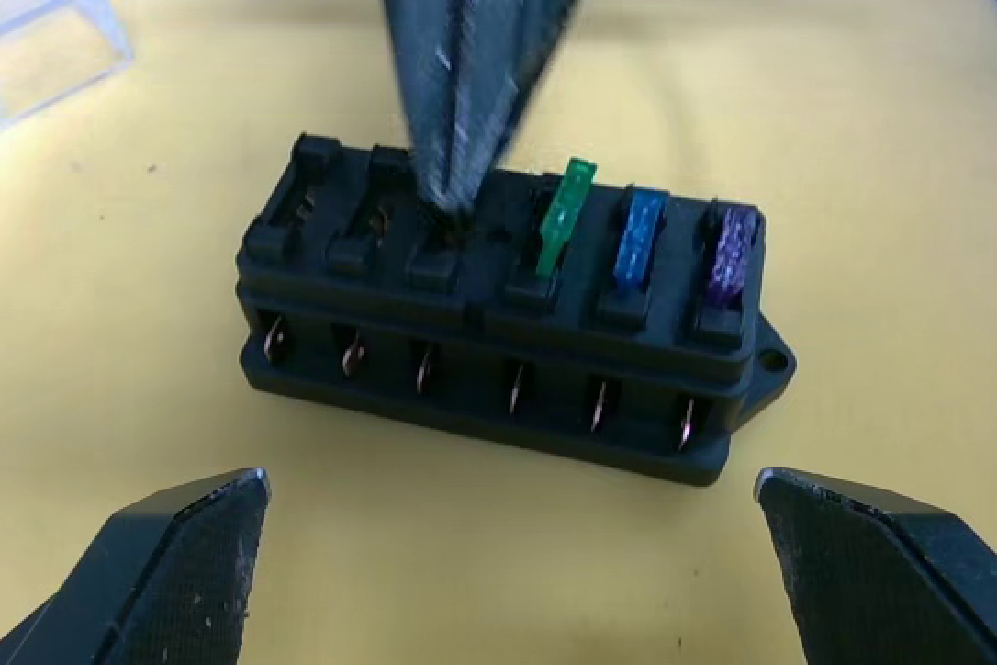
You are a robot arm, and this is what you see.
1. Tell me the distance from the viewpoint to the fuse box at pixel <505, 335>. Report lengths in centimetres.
12.9 cm
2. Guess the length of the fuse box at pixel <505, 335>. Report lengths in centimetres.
11.1 cm
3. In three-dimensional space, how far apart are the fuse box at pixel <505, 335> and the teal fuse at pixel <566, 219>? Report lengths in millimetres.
23 mm
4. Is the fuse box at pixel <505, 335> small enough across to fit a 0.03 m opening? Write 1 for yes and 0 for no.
0
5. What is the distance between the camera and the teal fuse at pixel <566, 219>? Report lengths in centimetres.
12.8 cm
